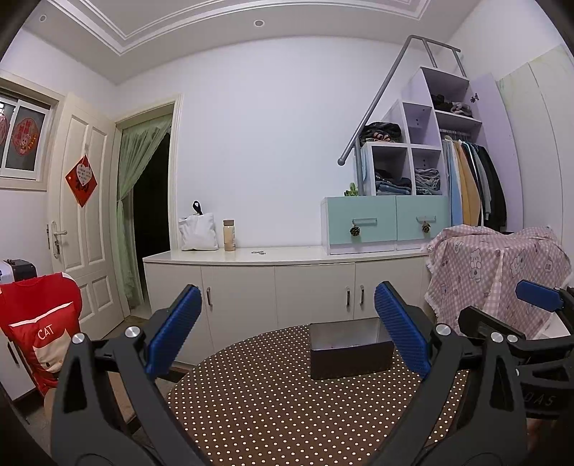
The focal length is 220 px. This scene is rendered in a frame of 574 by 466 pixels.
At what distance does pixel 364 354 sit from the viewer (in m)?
0.292

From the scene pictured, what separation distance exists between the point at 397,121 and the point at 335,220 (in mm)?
734

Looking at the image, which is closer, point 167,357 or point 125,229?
point 167,357

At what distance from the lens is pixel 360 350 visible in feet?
0.960

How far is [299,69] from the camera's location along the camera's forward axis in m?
1.445

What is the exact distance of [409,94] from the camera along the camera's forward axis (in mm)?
1276

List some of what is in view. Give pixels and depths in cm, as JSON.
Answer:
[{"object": "white cabinet", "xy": [287, 258], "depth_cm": 107.3}, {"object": "box", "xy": [350, 350], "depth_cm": 29.3}]

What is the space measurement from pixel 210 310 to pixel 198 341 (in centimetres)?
24.5

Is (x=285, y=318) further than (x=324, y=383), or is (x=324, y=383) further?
(x=285, y=318)

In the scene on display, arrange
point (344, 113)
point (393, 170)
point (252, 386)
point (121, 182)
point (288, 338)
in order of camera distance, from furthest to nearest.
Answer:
point (121, 182)
point (344, 113)
point (393, 170)
point (288, 338)
point (252, 386)

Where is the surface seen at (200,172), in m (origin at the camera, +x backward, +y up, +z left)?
(-1.508, 0.357, 0.643)

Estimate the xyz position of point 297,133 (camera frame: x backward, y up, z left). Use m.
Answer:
(-1.447, 0.602, -0.067)

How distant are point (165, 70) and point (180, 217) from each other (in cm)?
150.5

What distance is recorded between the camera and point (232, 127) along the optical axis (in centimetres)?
148.6

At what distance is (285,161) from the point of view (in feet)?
4.770

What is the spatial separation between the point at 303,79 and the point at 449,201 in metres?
1.327

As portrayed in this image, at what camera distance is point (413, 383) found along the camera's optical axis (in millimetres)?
242

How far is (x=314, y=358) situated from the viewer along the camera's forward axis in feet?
0.973
